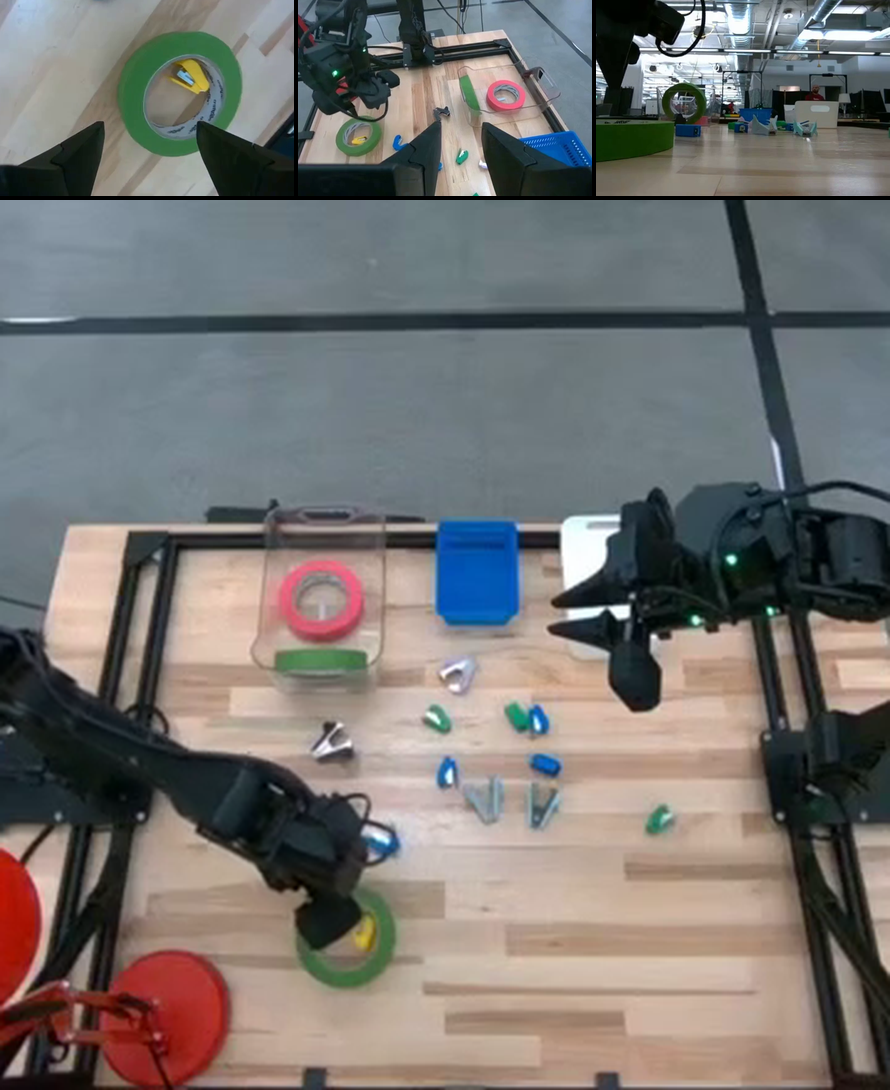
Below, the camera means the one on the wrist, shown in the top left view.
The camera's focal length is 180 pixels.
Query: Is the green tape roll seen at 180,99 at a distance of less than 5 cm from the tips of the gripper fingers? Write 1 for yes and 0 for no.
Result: 0
